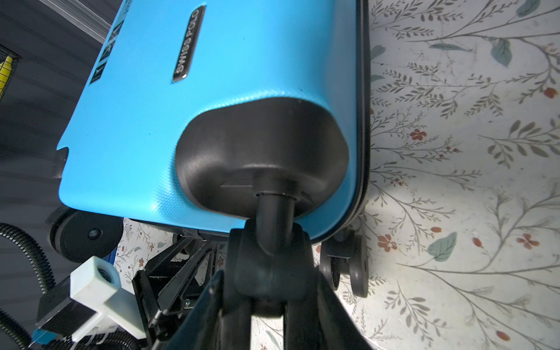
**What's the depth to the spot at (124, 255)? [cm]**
From where the picture was taken, the spot at (124, 255) is about 49.7 cm away.

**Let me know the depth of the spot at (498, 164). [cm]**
The estimated depth of the spot at (498, 164) from the camera is 19.5 cm.

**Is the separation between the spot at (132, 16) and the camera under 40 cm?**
yes

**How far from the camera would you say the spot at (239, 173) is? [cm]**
The spot at (239, 173) lies at roughly 7.7 cm from the camera.

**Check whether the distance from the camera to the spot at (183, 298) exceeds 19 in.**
no

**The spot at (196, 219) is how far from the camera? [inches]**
From where the picture was taken, the spot at (196, 219) is about 4.2 in away.

